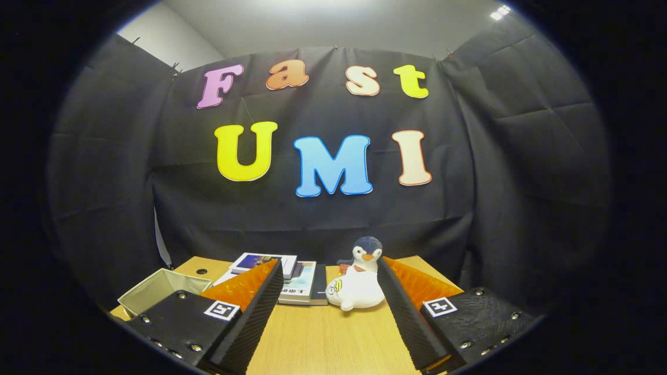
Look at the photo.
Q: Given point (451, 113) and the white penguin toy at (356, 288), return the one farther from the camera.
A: point (451, 113)
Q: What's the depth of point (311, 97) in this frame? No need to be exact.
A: around 881 millimetres
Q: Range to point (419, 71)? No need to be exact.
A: around 925 millimetres
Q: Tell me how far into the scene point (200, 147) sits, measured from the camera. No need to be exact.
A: around 829 millimetres
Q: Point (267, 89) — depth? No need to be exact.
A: around 865 millimetres
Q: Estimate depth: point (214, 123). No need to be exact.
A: around 837 millimetres
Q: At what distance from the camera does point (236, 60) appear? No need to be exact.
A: around 830 millimetres
